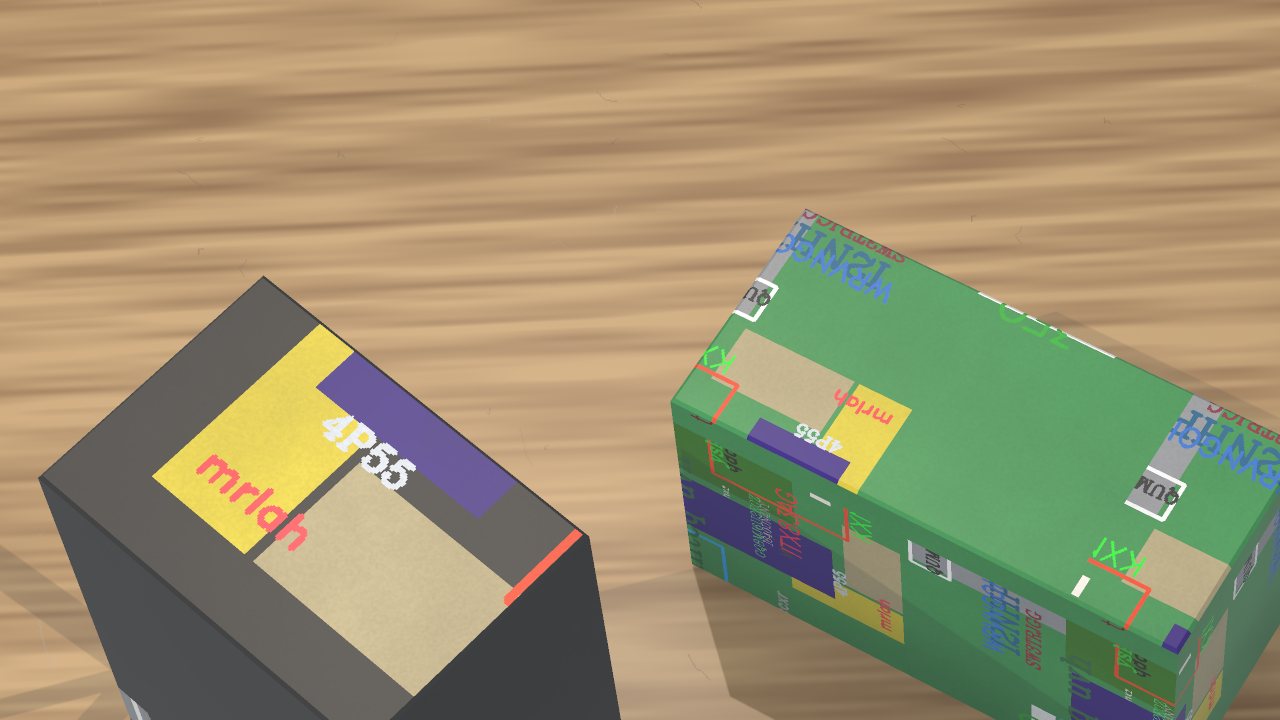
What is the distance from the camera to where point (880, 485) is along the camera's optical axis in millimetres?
941

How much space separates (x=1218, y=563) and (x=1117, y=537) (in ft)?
0.072

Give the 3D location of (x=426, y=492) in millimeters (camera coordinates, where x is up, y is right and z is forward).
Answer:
(-25, -41, 849)

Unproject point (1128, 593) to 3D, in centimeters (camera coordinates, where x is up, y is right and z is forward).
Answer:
(-4.9, 10.2, 92.4)

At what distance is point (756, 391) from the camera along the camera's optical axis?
956mm

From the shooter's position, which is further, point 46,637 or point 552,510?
point 46,637

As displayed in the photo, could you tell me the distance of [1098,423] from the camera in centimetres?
94.5

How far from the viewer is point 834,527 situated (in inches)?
37.83

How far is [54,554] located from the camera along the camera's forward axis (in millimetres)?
1034

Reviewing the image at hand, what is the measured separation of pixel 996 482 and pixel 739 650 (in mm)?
95

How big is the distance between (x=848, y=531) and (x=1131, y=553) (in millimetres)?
65

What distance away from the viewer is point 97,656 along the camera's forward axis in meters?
1.019

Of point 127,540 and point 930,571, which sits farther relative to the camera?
point 930,571

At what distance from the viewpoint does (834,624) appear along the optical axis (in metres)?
1.002

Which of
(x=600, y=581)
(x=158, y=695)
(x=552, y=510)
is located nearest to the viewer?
(x=552, y=510)

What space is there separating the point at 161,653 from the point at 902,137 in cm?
27.5

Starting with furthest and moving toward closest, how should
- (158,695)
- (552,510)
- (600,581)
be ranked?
(600,581), (158,695), (552,510)

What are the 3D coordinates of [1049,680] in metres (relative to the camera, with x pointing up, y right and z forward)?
(-0.070, 0.089, 0.961)

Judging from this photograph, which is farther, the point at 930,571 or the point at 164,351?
the point at 164,351

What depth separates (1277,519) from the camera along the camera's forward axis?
0.946 meters

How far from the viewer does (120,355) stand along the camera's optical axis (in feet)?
3.482

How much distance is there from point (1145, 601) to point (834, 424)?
0.078 metres

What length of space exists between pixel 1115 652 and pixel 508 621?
0.517 feet
